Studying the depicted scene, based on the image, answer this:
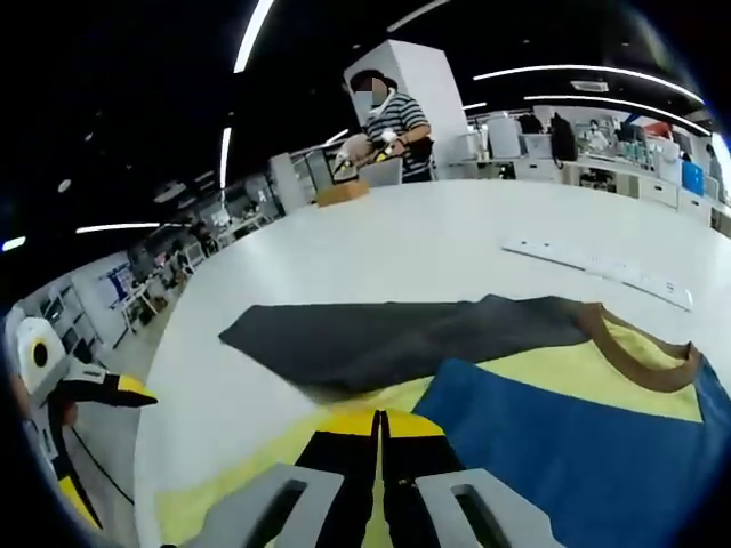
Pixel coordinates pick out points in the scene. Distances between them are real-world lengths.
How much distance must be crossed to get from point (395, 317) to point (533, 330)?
132mm

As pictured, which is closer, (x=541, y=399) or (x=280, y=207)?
(x=541, y=399)

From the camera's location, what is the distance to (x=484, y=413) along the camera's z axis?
122mm

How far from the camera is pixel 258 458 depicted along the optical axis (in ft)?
0.428

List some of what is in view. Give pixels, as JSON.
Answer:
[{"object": "long pale strip", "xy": [600, 268]}]

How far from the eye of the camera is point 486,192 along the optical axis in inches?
24.52

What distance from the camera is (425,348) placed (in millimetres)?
186

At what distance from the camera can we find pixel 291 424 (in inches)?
6.26

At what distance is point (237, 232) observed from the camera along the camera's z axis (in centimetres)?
438.3

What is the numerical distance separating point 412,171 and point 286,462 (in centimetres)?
148.8

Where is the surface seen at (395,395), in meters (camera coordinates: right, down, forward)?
(0.015, 0.069, 0.157)

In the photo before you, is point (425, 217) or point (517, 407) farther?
point (425, 217)

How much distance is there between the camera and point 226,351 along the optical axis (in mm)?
279

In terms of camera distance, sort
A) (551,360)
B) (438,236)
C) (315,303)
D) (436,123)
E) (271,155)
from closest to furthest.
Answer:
(551,360) → (315,303) → (438,236) → (436,123) → (271,155)

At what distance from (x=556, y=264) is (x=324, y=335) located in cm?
28.9

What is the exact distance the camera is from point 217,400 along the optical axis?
198mm

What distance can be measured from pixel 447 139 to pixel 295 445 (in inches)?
124.04

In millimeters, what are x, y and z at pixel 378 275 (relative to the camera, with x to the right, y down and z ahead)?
(6, -28, 338)
